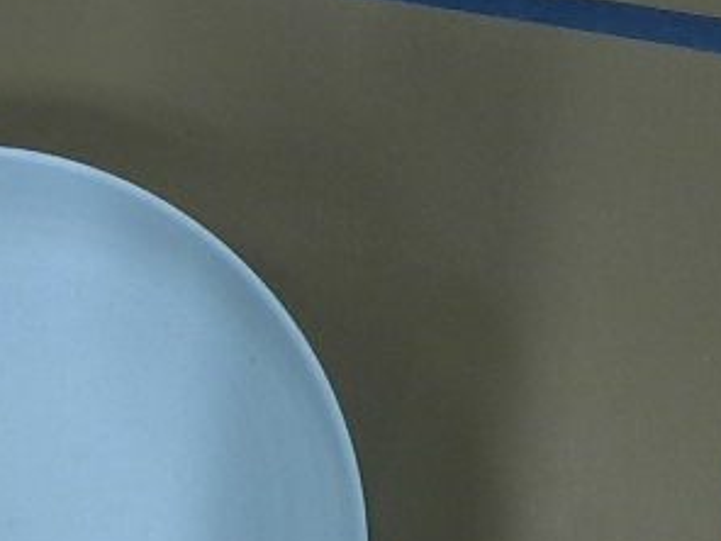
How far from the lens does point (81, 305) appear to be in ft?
1.161

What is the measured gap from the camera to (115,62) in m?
0.352

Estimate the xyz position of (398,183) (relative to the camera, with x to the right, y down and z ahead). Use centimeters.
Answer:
(1.1, -2.6, 33.7)

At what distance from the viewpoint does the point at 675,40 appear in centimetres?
31.6

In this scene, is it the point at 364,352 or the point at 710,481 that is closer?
the point at 710,481

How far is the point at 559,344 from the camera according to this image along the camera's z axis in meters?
0.330

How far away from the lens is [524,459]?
0.335 metres

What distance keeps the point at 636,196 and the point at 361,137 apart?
8.4 cm

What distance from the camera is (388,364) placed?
1.125 ft

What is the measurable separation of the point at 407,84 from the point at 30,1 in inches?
4.65

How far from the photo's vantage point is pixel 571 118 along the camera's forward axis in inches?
12.76

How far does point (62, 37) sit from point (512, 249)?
5.94 inches

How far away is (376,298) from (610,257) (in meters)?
0.071

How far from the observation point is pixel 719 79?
314 mm

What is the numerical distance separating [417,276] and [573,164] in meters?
0.057

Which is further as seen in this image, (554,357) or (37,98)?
(37,98)

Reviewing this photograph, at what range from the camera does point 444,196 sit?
13.15 inches

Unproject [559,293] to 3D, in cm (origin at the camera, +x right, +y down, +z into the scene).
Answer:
(5.8, 0.7, 32.9)

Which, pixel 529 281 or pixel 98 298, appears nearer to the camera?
pixel 529 281

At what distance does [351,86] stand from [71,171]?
82 millimetres

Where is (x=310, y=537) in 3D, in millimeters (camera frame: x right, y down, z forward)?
(-14, 78, 337)
